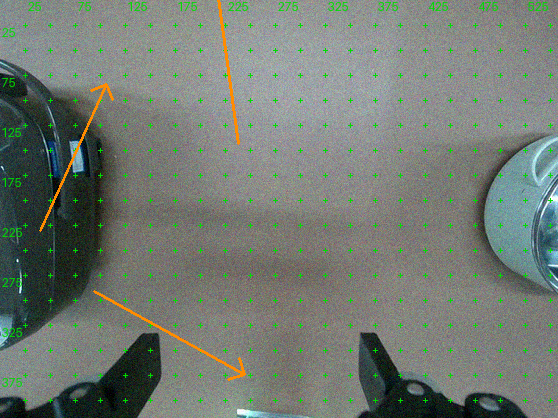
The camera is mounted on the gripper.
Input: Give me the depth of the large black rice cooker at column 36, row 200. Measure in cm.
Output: 40.9 centimetres or so.
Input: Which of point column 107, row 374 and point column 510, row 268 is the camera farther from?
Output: That would be point column 510, row 268.
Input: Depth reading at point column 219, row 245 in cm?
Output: About 59.1 centimetres.
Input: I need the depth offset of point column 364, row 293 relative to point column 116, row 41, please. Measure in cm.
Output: 8.7 centimetres, approximately.
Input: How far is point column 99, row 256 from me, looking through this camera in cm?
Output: Looks like 59.8 centimetres.
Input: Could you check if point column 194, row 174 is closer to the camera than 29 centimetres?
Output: no
